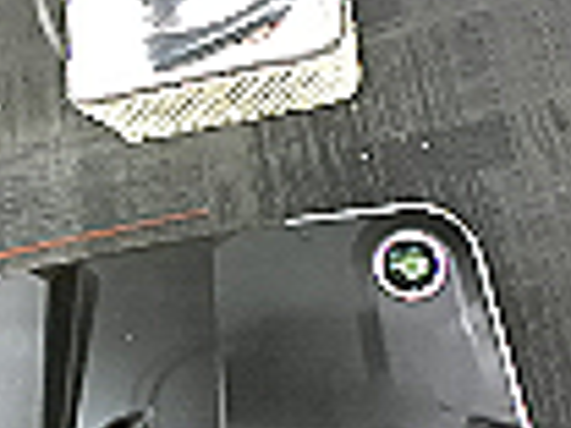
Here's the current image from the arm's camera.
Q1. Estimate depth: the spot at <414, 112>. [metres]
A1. 0.703

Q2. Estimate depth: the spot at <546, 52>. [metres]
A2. 0.678

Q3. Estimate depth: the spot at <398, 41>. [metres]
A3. 0.724

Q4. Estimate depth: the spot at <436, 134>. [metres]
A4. 0.693

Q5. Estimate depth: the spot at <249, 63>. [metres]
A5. 0.585

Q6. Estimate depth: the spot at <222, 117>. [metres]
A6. 0.734

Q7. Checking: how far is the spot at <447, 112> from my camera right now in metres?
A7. 0.694

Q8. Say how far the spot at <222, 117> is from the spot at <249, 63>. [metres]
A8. 0.162

